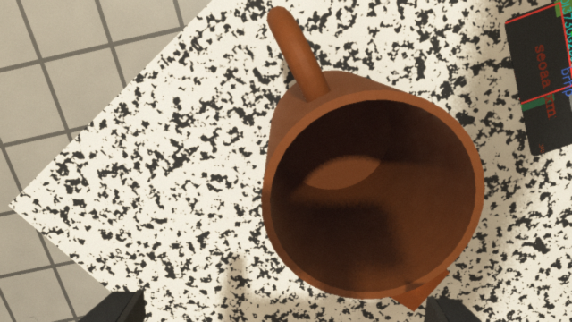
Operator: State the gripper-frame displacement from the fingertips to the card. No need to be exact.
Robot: Move the gripper 150 millimetres right, 57 millimetres up and 141 millimetres forward.
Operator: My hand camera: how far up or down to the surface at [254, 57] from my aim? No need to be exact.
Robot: You need 66 millimetres up.
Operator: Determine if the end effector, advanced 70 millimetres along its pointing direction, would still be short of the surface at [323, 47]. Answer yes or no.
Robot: Yes
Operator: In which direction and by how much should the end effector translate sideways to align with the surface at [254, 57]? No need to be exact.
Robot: From here, 19 millimetres left.
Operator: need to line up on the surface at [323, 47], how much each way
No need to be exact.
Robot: Translate 20 millimetres right and 71 millimetres up.
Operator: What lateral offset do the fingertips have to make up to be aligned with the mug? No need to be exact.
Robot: 47 millimetres right, roughly.
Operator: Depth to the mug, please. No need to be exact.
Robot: Close to 245 millimetres.
